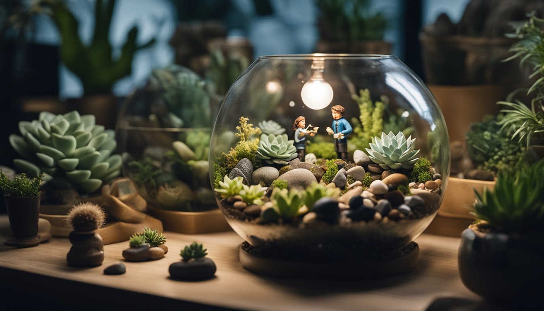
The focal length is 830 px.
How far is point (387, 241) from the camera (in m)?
0.831
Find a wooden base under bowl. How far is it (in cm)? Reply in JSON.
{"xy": [329, 268], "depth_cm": 82.5}
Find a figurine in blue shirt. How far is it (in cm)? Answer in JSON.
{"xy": [340, 131], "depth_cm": 91.0}
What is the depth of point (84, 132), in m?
0.971
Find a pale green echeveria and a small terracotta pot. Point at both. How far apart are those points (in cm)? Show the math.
Pale green echeveria: at (66, 151), depth ≈ 96.4 cm
Small terracotta pot: at (23, 215), depth ≈ 91.7 cm
Difference in the image plane ≈ 8.0 cm
Depth difference = 96.4 - 91.7 = 4.7 cm
Distance = √(difference in the image plane² + depth difference²) = √(8.0² + 4.7²) = 9.3 cm
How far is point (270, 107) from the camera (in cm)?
96.9
